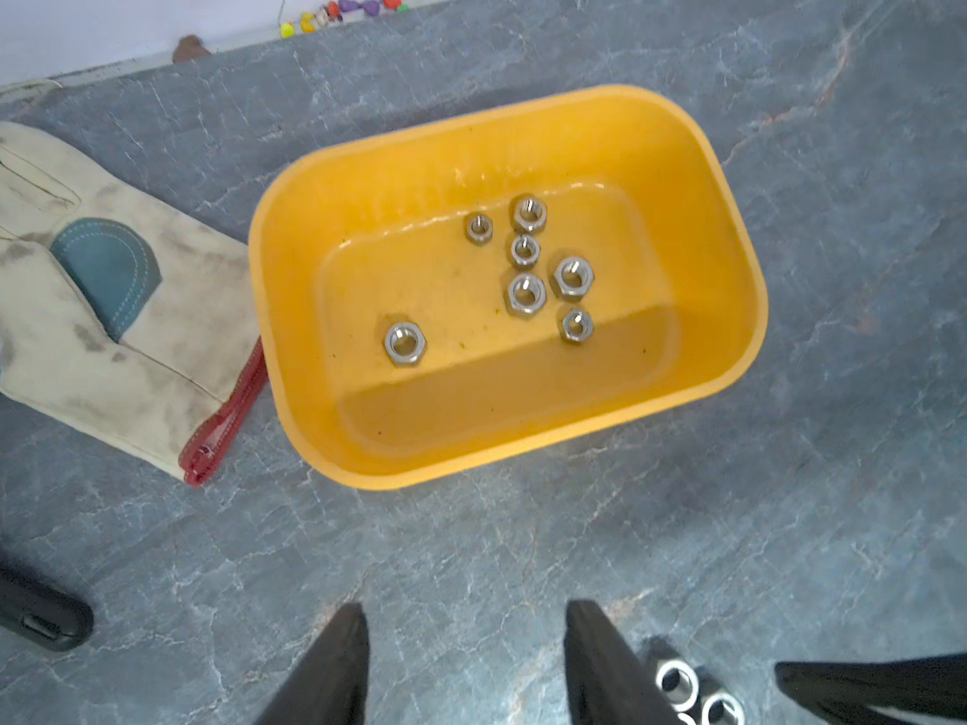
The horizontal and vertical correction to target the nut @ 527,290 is 42 mm right and 11 mm up.
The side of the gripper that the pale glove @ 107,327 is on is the left.
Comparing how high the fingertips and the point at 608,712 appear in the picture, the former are higher.
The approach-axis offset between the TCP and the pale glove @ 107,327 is 183 mm.
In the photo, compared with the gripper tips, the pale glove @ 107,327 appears higher.
